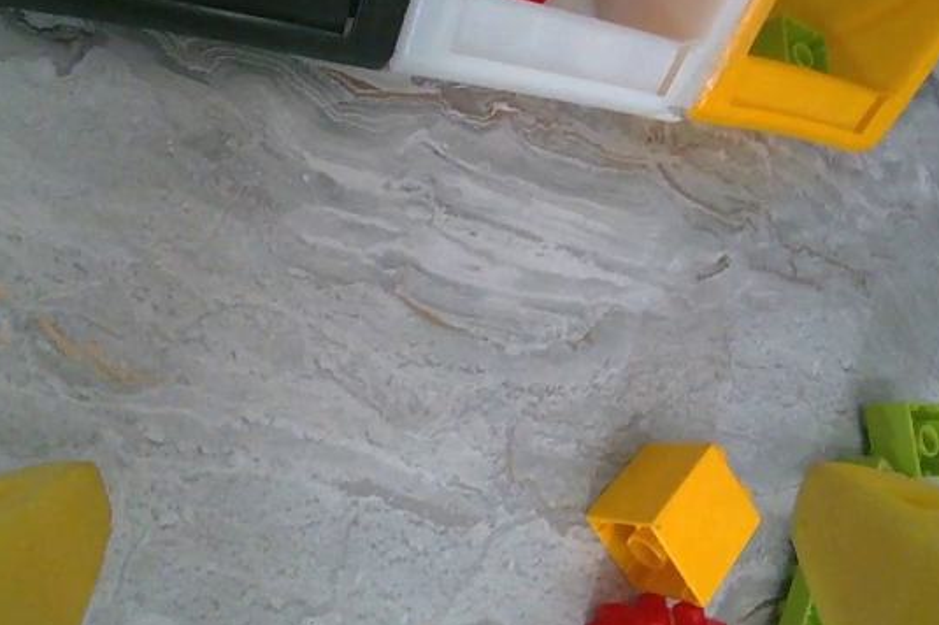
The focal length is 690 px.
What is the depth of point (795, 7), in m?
0.34
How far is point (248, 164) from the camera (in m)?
0.21
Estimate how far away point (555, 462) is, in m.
0.23
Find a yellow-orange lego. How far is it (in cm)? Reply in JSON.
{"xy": [674, 518], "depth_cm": 20.9}
